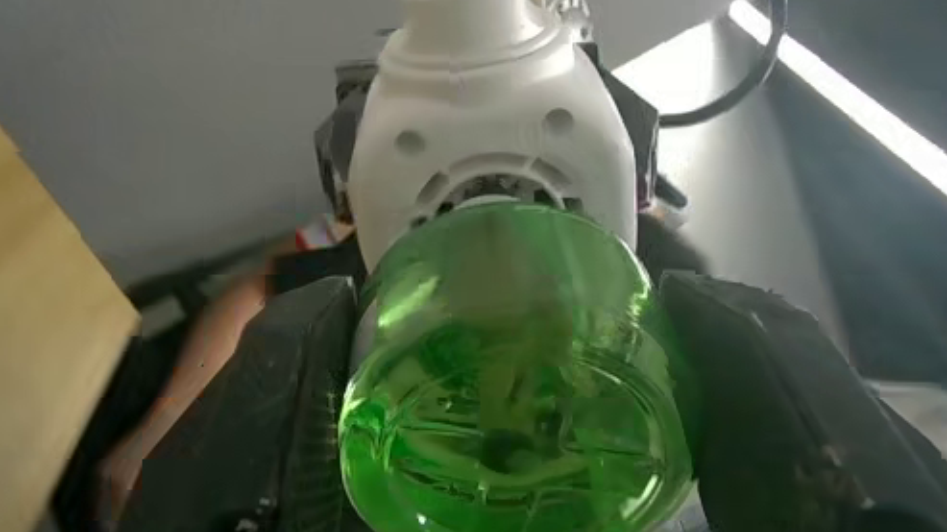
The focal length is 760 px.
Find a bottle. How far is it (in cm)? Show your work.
Pixel: (511, 435)
Opposite edges: (348, 390), (671, 390)
Size in the image = 671 - 348 = 323 px
Actual size ~ 3.5 cm
Depth = focal length * actual size / size in the image = 760 * 3.5 / 323 = 8.2 cm
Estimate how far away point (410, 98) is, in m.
0.131
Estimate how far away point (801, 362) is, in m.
0.072
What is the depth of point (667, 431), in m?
0.080
